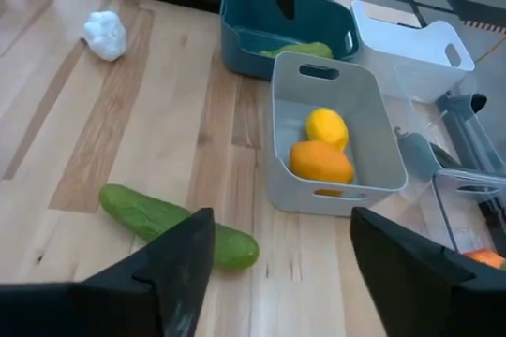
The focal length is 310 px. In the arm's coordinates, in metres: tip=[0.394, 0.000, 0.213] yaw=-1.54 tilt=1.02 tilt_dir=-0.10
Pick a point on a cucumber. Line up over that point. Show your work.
Cucumber: pixel (148, 214)
Going straight down, the gripper lands at: (215, 327)
Offset right in the image: about -0.074 m
Offset up in the image: about 0.086 m
Image right, in the arm's axes = (cos(yaw), sin(yaw)) = (cos(-1.54), sin(-1.54)) = (0.031, -1.000)
Image up, in the arm's axes = (-sin(yaw), cos(yaw)) = (1.000, 0.031)
Move = offset right * image right + offset up * image up = -0.074 * (0.031, -1.000) + 0.086 * (1.000, 0.031) = (0.084, 0.077) m
New position = tip + move = (0.394, 0.000) + (0.084, 0.077) = (0.478, 0.077) m
Length of the move = sqrt(0.084^2 + 0.077^2) = 0.114 m
Lined up to begin with (within 0.02 m)? 0.114 >= 0.02, so no
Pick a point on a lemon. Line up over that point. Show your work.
Lemon: pixel (327, 130)
Going straight down, the gripper lands at: (215, 327)
Offset right in the image: about 0.117 m
Offset up in the image: about 0.219 m
Image right, in the arm's axes = (cos(yaw), sin(yaw)) = (cos(-1.54), sin(-1.54)) = (0.031, -1.000)
Image up, in the arm's axes = (-sin(yaw), cos(yaw)) = (1.000, 0.031)
Move = offset right * image right + offset up * image up = 0.117 * (0.031, -1.000) + 0.219 * (1.000, 0.031) = (0.223, -0.110) m
New position = tip + move = (0.394, 0.000) + (0.223, -0.110) = (0.617, -0.110) m
Length of the move = sqrt(0.223^2 + (-0.110)^2) = 0.249 m
Lined up to begin with (within 0.02 m)? 0.249 >= 0.02, so no
